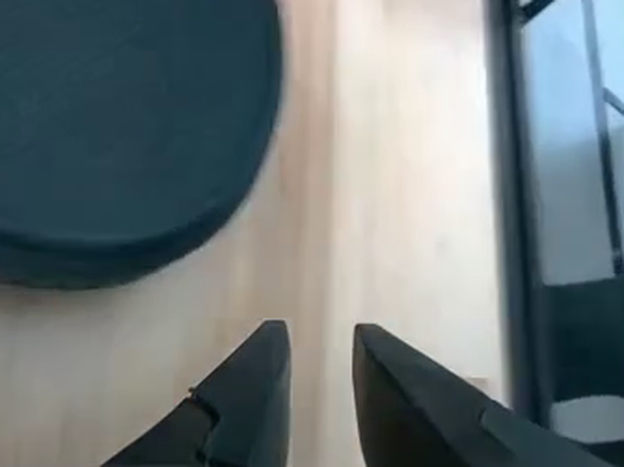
**Guess how far the spot at <300, 451> is from the lens.**
about 12.8 cm

**The spot at <259, 458> is how far from the spot at <300, 451>?**
about 7.0 cm

**How far away from the viewer does the spot at <440, 60> sit?**
about 18.8 cm

**If you stretched a string from the spot at <313, 144> straight to the spot at <578, 175>, how long would it be?**
about 174.0 cm

**Range to the spot at <189, 268>?**
about 12.1 cm

